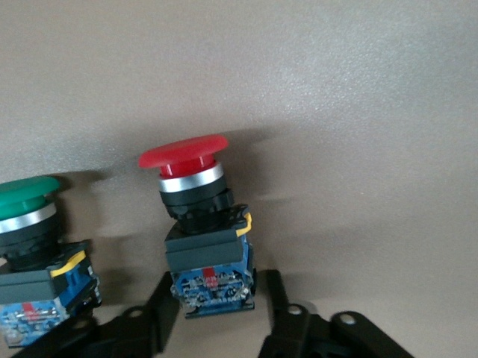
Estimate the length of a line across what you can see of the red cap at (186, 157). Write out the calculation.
True size ≈ 3.3 cm
Opposite edges: (144, 167), (221, 149)
Size in the image = sqrt((221 - 144)^2 + (167 - 149)^2) = 79 px
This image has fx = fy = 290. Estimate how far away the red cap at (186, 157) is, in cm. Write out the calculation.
Depth = focal length * true size / size in the image = 290 * 3.3 / 79 = 12.1 cm
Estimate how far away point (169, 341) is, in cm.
16.6
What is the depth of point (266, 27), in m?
0.129
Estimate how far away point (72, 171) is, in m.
0.149
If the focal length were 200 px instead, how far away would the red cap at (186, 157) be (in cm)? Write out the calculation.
Depth = focal length * true size / size in the image = 200 * 3.3 / 79 = 8.4 cm
